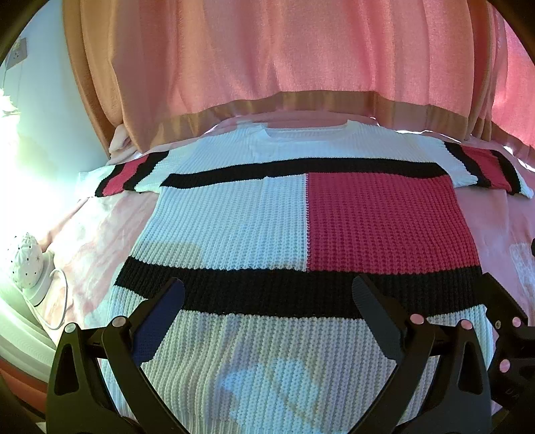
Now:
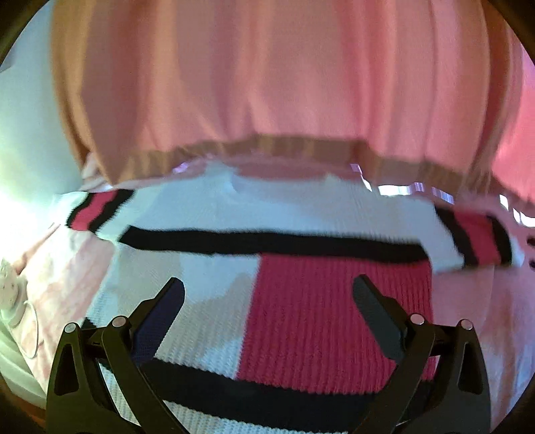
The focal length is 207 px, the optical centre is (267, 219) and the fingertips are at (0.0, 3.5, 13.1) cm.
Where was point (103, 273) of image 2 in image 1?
[148, 215]
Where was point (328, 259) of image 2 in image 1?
[363, 174]
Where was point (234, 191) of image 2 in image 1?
[268, 137]
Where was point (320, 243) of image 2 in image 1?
[354, 163]
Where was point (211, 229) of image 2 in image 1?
[254, 162]
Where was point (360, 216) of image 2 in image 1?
[382, 146]
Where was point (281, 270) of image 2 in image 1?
[327, 181]
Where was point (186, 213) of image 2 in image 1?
[226, 156]
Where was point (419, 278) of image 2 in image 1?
[442, 188]
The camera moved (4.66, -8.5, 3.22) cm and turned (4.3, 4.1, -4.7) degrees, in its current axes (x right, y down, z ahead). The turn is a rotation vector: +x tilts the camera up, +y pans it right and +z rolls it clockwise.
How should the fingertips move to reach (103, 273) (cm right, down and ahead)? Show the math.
Match in image 1: (148, 215)
Lens distortion: too large to triangulate
Estimated depth ≈ 22.7 cm
Right of the camera ≈ -24.3 cm
Down from the camera ≈ 8.1 cm
Offset = (right, down, depth) - fingertips = (-24.3, 8.1, 22.7) - (0.0, 3.5, 13.1) = (-24.3, 4.6, 9.6) cm
Would closing now pinch that exact spot? no
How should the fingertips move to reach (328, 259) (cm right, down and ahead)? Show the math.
Match in image 1: (363, 174)
Lens distortion: too large to triangulate
Estimated depth ≈ 24.9 cm
Right of the camera ≈ 7.7 cm
Down from the camera ≈ 5.1 cm
Offset = (right, down, depth) - fingertips = (7.7, 5.1, 24.9) - (0.0, 3.5, 13.1) = (7.7, 1.6, 11.8) cm
Would closing now pinch that exact spot? no
